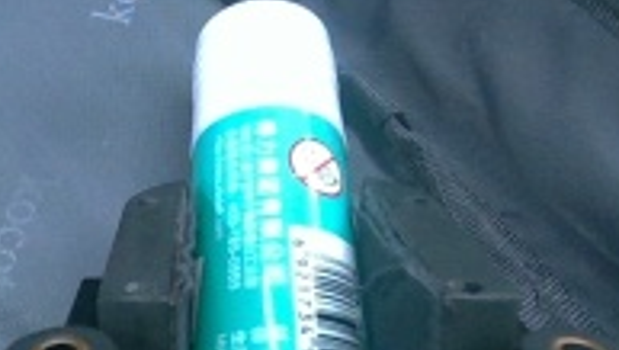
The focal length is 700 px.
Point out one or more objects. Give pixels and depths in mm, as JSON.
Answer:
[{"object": "green-and-white glue stick", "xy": [274, 248], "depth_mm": 81}]

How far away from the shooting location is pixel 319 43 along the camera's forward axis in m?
0.106

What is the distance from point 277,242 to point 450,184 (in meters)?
0.056

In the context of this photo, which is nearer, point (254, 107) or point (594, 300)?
point (254, 107)

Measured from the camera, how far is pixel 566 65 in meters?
0.119

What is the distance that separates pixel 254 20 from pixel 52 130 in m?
0.052

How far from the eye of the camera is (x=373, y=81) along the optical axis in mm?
142

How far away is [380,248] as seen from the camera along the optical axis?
0.083 metres

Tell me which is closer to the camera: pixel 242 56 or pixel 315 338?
pixel 315 338

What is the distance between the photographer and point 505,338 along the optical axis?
72 millimetres

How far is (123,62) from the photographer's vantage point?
0.464ft

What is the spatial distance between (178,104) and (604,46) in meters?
0.076

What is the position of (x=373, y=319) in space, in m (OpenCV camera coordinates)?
(0.007, 0.017, 0.083)

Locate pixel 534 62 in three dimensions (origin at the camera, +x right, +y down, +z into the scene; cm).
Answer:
(3.7, -1.9, 12.2)

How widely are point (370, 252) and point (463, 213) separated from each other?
0.150ft

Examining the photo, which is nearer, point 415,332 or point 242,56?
point 415,332

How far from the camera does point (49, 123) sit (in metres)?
0.132

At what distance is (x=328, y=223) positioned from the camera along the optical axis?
86 mm
